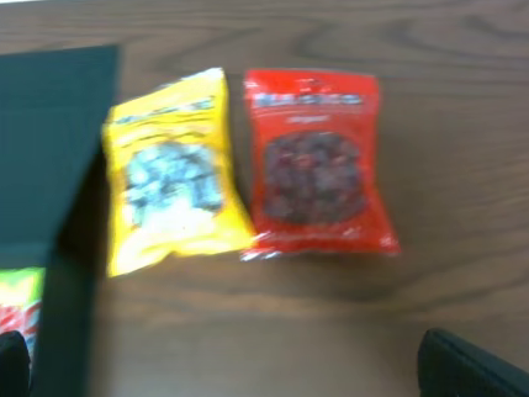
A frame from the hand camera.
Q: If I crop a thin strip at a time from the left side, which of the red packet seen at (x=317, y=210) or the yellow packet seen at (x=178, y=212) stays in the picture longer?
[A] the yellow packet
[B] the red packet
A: B
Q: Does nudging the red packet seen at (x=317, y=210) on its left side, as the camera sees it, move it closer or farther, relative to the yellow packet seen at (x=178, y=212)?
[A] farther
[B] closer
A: A
